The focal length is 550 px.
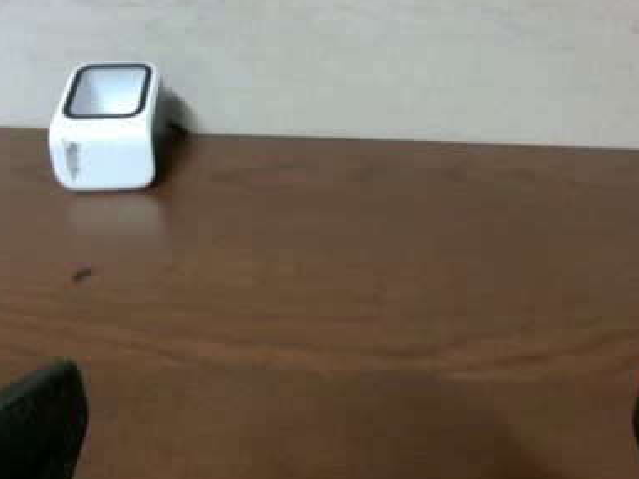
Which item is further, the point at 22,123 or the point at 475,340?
the point at 22,123

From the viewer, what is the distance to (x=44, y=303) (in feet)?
1.244

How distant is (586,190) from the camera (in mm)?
503

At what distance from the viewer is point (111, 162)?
1.608ft

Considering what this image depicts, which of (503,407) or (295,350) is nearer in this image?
(503,407)

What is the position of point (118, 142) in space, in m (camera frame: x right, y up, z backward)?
(-0.173, 0.085, -0.480)

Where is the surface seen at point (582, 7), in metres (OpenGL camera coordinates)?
(0.260, 0.229, -0.509)

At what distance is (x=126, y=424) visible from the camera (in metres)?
0.296

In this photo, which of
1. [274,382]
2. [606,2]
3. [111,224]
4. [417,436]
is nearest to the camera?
[417,436]

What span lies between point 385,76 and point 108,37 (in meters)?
0.294

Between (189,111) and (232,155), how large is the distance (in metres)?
0.088

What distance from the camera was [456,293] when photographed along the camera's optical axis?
379mm

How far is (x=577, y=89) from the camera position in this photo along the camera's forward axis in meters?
0.554

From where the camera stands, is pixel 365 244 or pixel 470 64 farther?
pixel 470 64

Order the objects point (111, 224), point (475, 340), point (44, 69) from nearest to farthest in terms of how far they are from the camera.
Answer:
point (475, 340) → point (111, 224) → point (44, 69)

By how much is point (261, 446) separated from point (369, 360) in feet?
0.268

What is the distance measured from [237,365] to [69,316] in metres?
0.123

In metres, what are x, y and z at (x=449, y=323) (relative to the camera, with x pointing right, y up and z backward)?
(0.085, -0.055, -0.354)

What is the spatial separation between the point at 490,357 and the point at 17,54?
22.51 inches

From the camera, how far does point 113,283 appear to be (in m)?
0.395

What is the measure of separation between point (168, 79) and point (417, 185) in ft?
0.968

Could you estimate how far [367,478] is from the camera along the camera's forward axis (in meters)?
0.267

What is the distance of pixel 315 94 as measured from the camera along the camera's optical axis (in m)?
0.586
